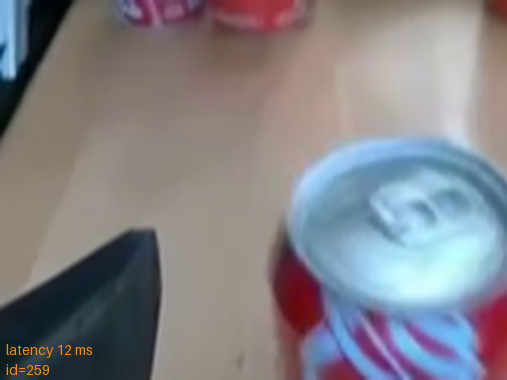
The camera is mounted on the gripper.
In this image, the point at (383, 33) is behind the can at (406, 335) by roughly 29.0 centimeters.
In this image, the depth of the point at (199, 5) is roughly 46.7 centimeters.
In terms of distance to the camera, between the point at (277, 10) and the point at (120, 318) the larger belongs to the point at (277, 10).
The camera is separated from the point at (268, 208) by 35.0 centimeters.
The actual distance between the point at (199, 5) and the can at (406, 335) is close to 35.1 centimeters.
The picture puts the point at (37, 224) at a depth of 35.8 centimeters.
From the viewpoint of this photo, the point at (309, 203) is 17.5 centimeters away.
